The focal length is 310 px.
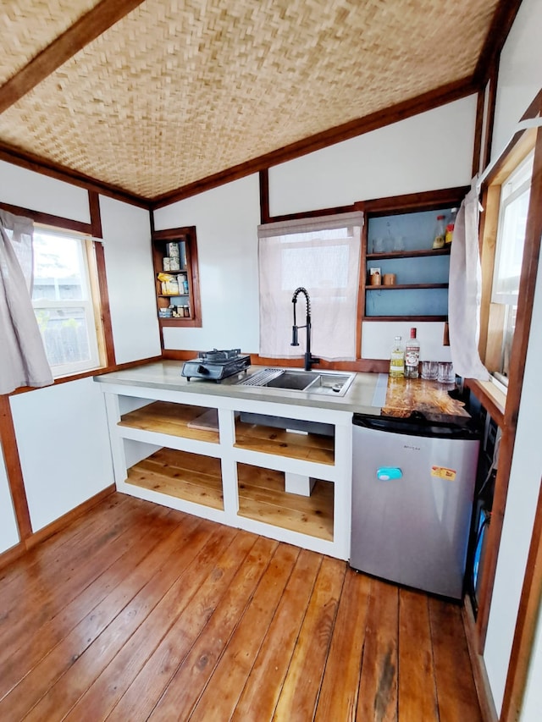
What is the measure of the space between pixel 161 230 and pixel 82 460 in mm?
1924

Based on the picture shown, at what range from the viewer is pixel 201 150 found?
1960mm

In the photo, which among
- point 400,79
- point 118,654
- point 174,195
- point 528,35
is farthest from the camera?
point 174,195

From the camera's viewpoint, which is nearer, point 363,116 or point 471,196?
point 471,196

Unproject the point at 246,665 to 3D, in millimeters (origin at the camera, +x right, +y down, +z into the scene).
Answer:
(-94, 1187, 1188)

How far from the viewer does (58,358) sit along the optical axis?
2.05 m

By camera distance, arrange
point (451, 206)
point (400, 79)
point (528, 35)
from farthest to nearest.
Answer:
point (451, 206) → point (400, 79) → point (528, 35)

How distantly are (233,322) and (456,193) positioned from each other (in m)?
1.70

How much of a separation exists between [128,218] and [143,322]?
83 centimetres

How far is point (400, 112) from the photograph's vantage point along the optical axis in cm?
178

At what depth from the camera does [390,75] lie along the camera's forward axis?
1.51 m

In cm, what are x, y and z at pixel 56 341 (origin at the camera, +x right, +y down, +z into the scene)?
(-143, -13, 203)

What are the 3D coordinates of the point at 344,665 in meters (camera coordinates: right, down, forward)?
(0.28, 1.18, 1.18)

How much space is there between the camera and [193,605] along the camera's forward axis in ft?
4.75

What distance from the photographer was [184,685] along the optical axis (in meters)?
1.13

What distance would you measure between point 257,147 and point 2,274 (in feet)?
5.49

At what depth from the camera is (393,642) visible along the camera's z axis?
4.12 ft

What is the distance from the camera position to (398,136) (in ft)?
5.99

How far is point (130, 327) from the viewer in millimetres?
2508

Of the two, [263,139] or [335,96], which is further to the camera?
[263,139]

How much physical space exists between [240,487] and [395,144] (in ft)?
8.07

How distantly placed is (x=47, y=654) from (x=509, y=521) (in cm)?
184

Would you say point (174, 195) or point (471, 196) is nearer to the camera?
point (471, 196)
